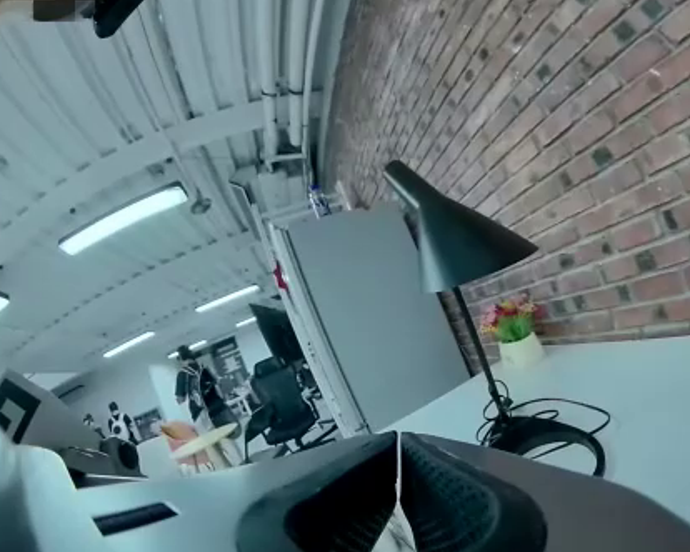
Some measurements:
Query: Am I right that the spot at (217, 115) is closer to the camera than the spot at (627, 357), or not? (Y/N)
Result: N.
Query: How much distance separates the camera from the spot at (370, 87) (cm)? Just the number.
Result: 106.8
Query: What distance is there between the spot at (284, 199) and the spot at (447, 327) (cm)? Just the number.
Result: 207.9
Query: Checking: how far is the spot at (224, 195) from the spot at (627, 357) (cm)? Just the number.
Result: 307.8
